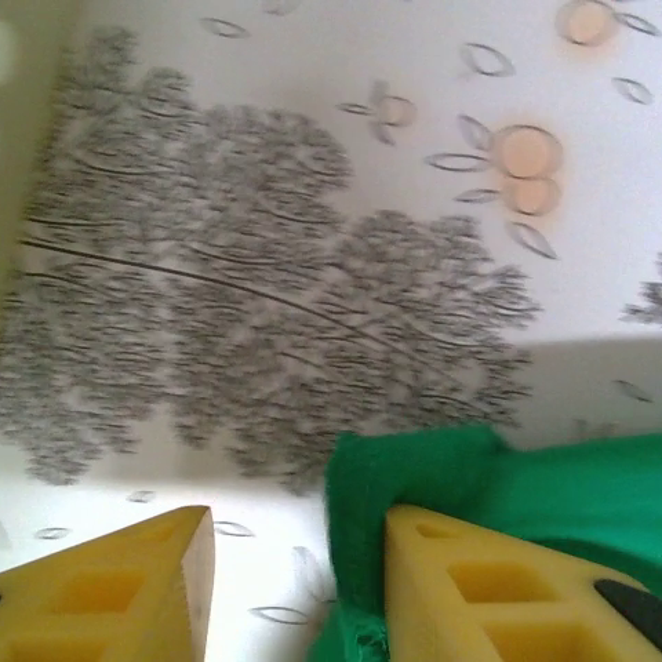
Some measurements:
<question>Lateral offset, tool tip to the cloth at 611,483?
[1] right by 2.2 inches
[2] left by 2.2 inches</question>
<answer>[1] right by 2.2 inches</answer>
